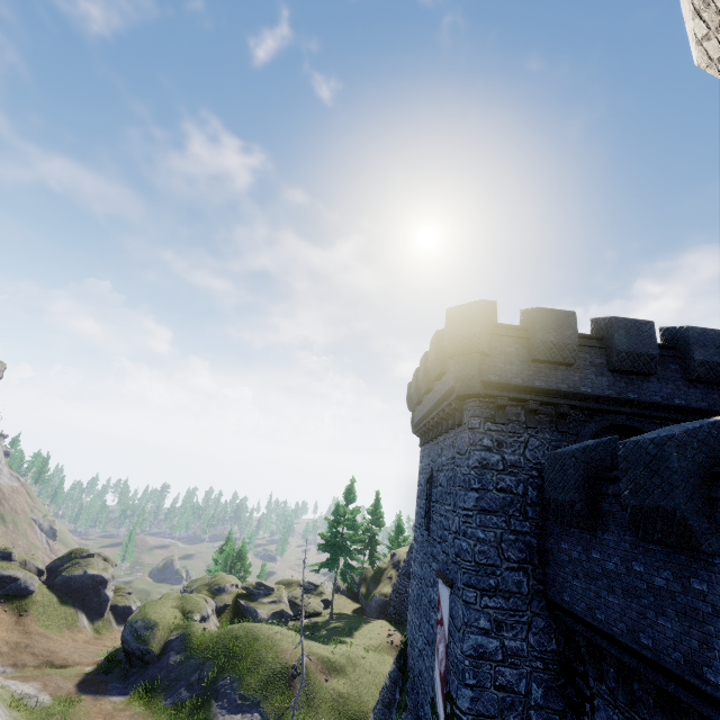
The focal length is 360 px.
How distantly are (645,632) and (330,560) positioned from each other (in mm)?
32472

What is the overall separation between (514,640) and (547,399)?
688cm

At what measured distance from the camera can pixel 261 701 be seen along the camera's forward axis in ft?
57.6

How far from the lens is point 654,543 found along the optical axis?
647 centimetres

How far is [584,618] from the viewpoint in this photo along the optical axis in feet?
27.2

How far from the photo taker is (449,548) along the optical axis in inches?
484

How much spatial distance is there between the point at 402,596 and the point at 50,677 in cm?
2631

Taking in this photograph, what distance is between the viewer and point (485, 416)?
38.8ft

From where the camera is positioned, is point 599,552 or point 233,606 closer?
point 599,552

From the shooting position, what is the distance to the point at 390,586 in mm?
37906

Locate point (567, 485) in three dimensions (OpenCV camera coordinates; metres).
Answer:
(5.09, 3.08, 8.84)

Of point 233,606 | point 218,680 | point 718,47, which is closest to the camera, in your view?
point 718,47

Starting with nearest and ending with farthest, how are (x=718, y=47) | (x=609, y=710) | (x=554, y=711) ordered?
(x=718, y=47)
(x=609, y=710)
(x=554, y=711)

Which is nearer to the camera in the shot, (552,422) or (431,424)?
(552,422)

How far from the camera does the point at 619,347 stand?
11617 millimetres

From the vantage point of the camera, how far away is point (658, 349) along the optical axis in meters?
12.2

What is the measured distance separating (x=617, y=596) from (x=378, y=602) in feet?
112

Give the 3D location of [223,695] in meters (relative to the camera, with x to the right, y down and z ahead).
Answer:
(-6.89, 16.94, 18.16)

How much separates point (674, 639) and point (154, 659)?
91.6ft

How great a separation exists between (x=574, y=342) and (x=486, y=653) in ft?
30.8

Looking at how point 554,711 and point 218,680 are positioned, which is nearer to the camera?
point 554,711

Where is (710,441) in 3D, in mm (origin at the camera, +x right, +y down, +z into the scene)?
(5890, 1371, 6051)

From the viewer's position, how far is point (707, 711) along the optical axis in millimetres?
5492
